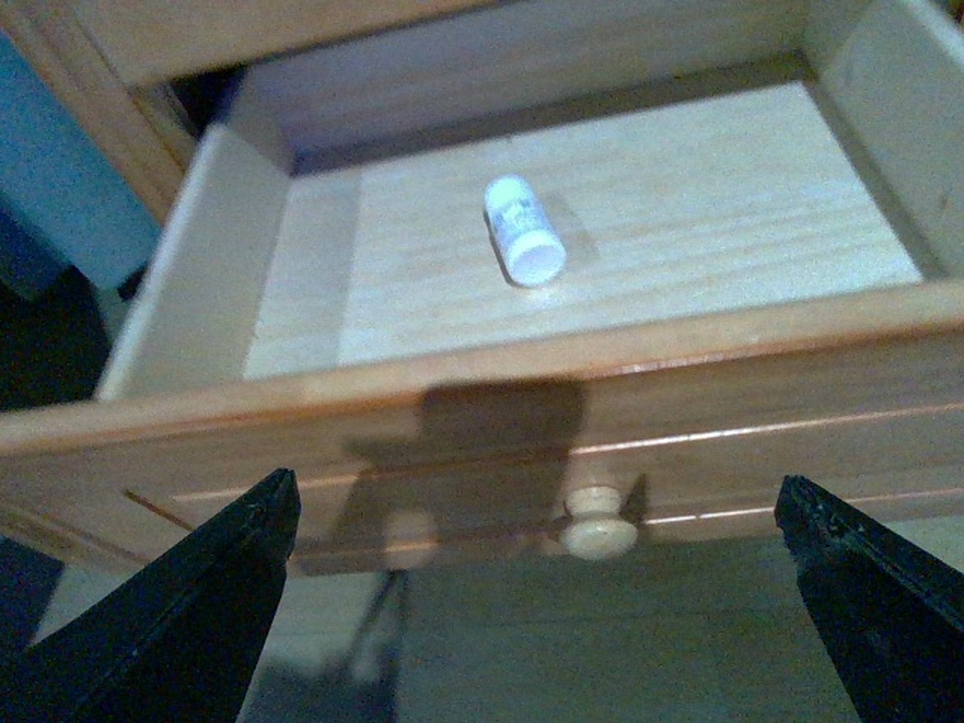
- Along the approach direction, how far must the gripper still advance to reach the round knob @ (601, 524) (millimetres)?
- 62 mm
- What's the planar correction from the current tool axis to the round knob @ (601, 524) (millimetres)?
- right 29 mm / down 67 mm
